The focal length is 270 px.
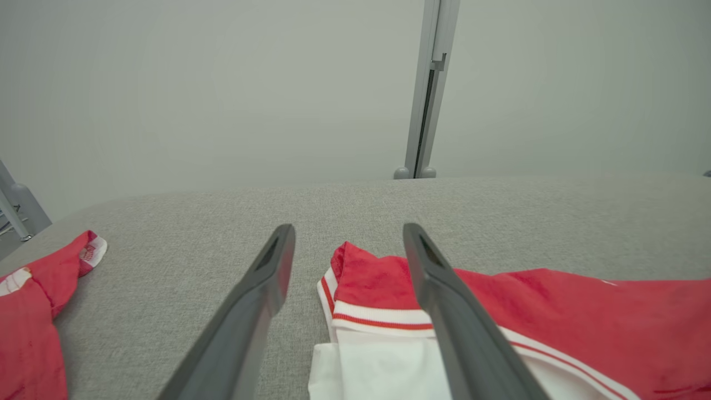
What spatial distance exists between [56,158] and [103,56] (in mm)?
288

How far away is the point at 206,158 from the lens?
649mm

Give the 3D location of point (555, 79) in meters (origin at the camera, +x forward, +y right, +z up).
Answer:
(0.622, 0.470, 0.317)

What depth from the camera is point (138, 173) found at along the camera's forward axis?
25.59 inches

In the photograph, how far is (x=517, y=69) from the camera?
1.981 feet

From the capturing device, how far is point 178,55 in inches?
20.75

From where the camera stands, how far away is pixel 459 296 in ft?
0.24

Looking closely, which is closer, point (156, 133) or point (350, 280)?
point (350, 280)

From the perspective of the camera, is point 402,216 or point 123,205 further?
point 123,205

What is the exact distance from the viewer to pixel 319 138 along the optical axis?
2.136 feet

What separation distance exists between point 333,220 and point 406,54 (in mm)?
470

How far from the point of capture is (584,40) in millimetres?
578

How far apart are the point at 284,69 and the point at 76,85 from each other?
0.43 metres

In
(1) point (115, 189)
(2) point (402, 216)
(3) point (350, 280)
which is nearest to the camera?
(3) point (350, 280)

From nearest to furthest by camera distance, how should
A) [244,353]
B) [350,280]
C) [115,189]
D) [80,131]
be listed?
[244,353], [350,280], [80,131], [115,189]

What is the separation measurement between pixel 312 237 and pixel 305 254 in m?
0.03

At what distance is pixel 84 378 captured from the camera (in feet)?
0.48

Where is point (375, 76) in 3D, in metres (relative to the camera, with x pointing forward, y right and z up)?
(0.589, 0.044, 0.299)

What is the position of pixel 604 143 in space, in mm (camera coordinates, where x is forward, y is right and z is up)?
(726, 690, 194)

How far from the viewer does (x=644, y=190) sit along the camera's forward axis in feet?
1.21

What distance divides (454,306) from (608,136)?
954mm

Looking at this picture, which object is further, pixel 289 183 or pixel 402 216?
pixel 289 183

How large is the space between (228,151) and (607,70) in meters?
0.93
